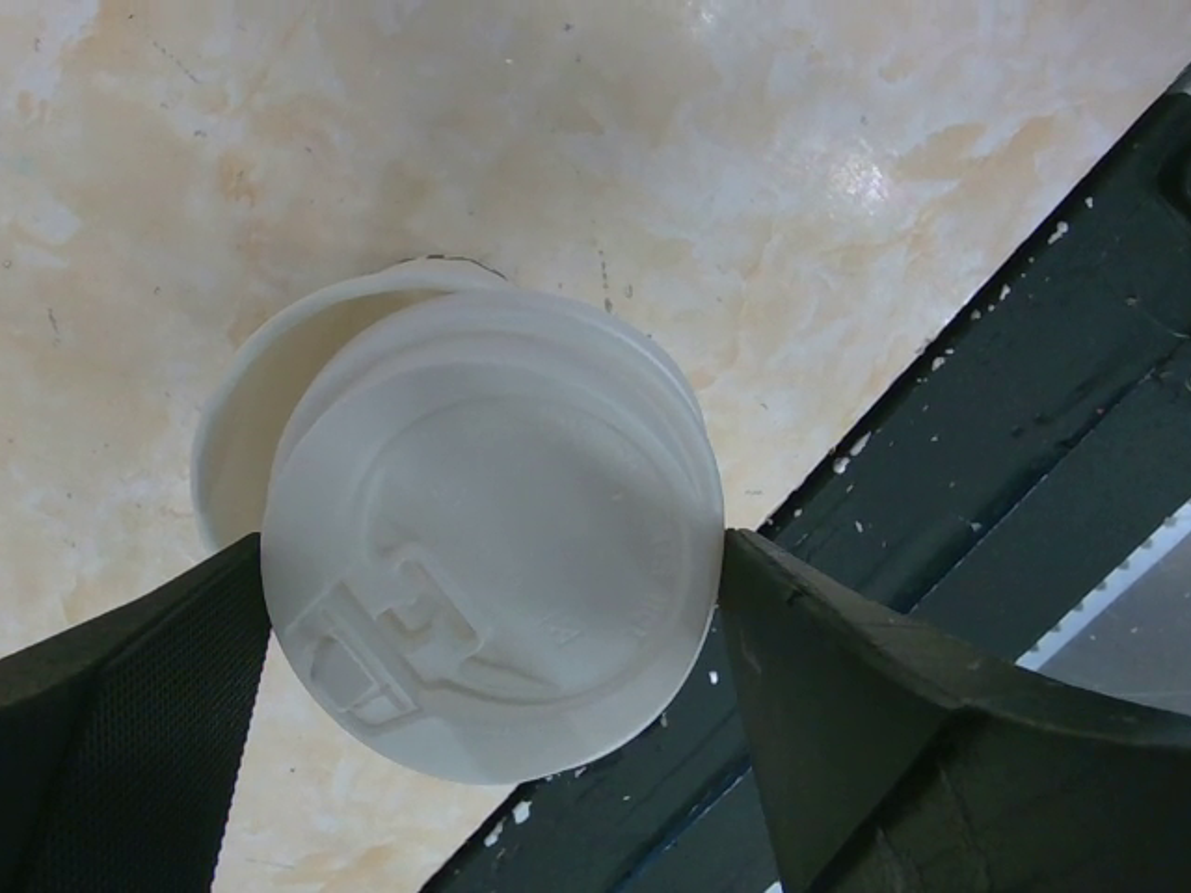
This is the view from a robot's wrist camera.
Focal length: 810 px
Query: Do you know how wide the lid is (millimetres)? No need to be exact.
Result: 74
